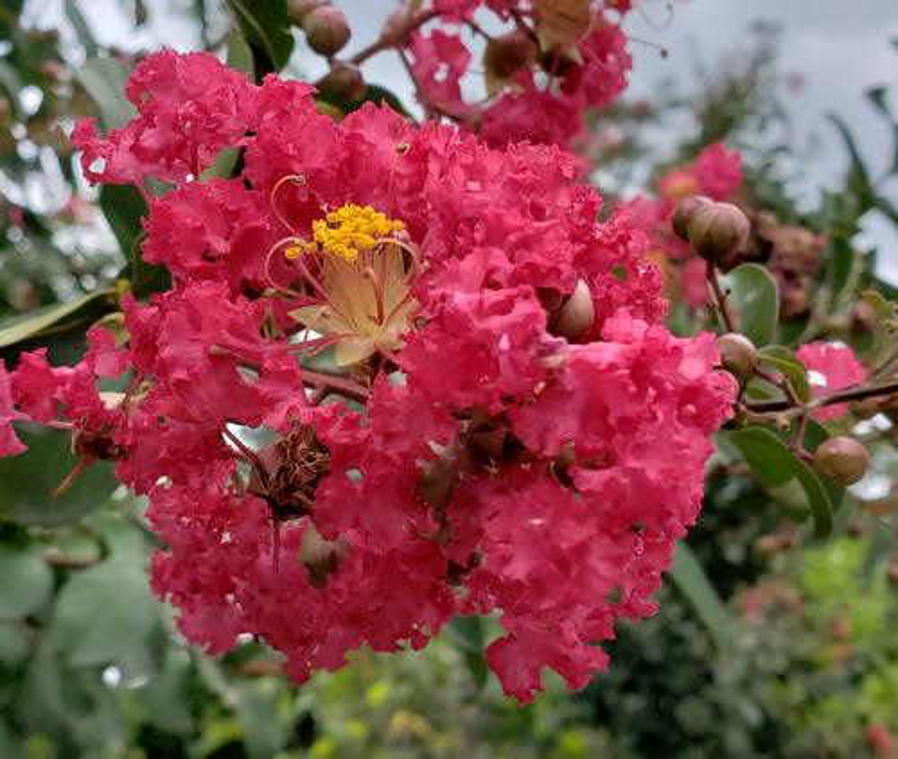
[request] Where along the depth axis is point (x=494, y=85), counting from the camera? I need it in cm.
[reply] 30.1
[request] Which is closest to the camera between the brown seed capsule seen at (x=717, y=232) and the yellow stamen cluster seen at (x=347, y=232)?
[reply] yellow stamen cluster
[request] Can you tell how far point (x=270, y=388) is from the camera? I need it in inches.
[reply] 8.8
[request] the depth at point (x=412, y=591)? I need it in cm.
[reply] 23.2
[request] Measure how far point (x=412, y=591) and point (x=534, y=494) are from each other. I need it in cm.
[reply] 2.6
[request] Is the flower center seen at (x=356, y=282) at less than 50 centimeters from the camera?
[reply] yes
